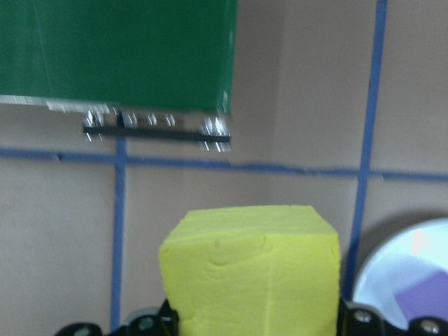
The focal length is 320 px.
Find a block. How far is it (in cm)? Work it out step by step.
Position in the image: (250, 269)
Edges: (160, 270), (339, 270)
Apparent size = 339 - 160 = 179 px
True size ≈ 6.5 cm
Depth = focal length × true size / apparent size = 320 × 6.5 / 179 = 11.6 cm
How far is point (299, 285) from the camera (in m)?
0.12
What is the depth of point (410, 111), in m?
0.32
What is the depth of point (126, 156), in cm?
31.4
